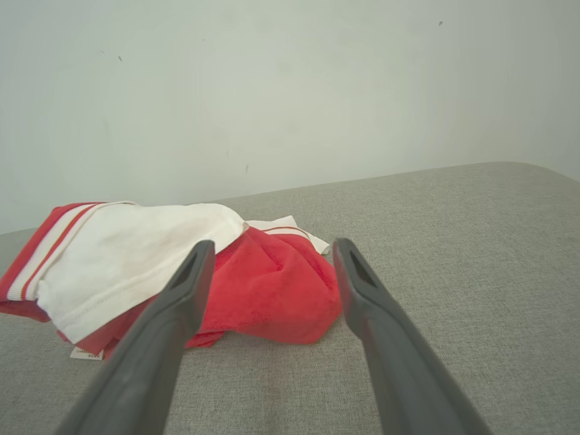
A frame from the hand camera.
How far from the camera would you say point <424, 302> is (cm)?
Roughly 22.2 centimeters.
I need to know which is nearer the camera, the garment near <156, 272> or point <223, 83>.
The garment near <156, 272>.
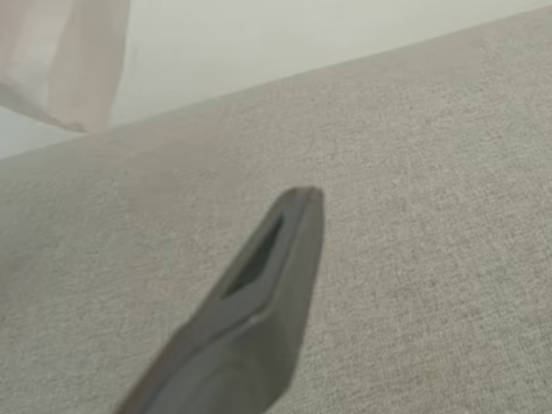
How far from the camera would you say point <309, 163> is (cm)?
Roughly 34.5 centimeters.
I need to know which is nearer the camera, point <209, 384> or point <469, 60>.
Point <209, 384>.
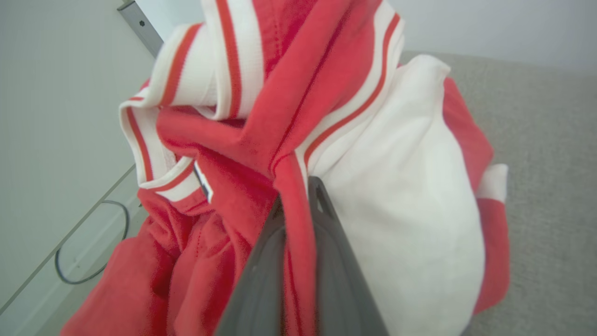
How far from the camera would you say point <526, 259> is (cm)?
Roughly 9.6 centimeters.
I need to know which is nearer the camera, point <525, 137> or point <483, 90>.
Point <525, 137>.
